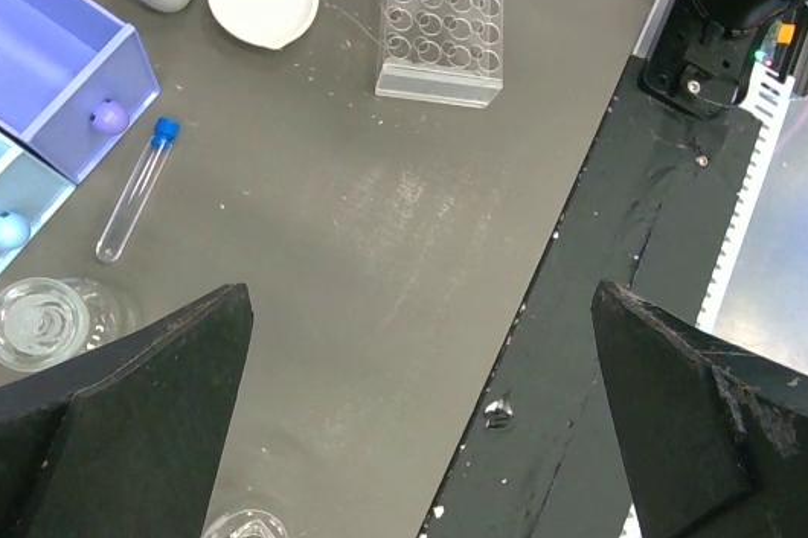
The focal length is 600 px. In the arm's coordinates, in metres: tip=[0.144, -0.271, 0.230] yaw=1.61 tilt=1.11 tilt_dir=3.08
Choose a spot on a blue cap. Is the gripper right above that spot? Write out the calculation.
Blue cap: at (168, 130)
Spot straight below the gripper: (350, 336)
Offset right in the image ~ -0.110 m
Offset up in the image ~ 0.115 m
Image right, in the arm's axes = (cos(yaw), sin(yaw)) = (cos(1.61), sin(1.61)) = (-0.039, 0.999)
Image up, in the arm's axes = (-sin(yaw), cos(yaw)) = (-0.999, -0.039)
Move = offset right * image right + offset up * image up = -0.110 * (-0.039, 0.999) + 0.115 * (-0.999, -0.039) = (-0.111, -0.114) m
New position = tip + move = (0.144, -0.271) + (-0.111, -0.114) = (0.033, -0.385) m
Distance to move = sqrt((-0.111)**2 + (-0.114)**2) = 0.159 m
Lined up (within 0.02 m)? 0.159 >= 0.02, so no
